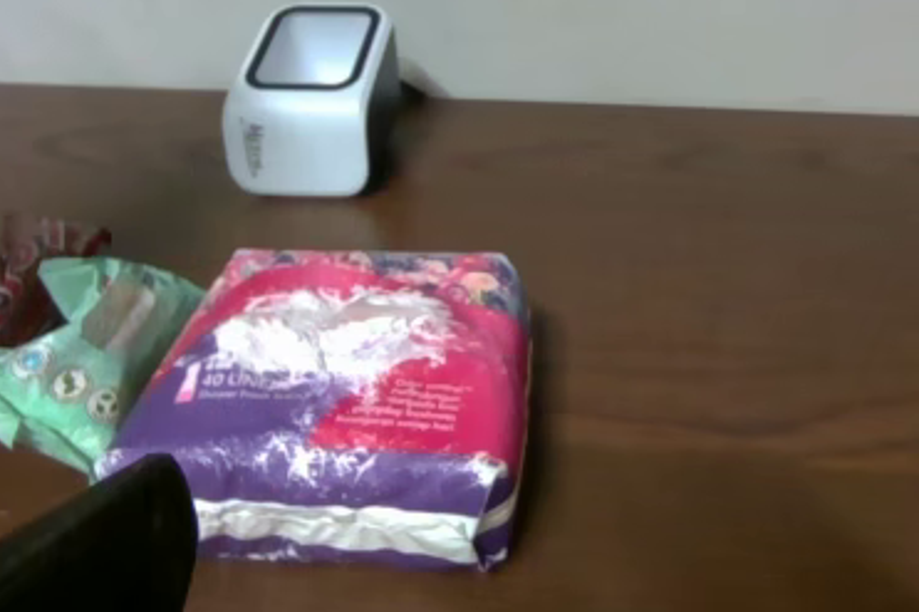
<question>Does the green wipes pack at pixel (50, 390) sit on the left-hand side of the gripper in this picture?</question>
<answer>yep</answer>
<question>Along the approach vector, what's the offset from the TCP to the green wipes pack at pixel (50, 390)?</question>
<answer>roughly 16.5 centimeters</answer>
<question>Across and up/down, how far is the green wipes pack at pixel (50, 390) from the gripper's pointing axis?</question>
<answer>19.4 centimeters to the left, then 10.5 centimeters down</answer>
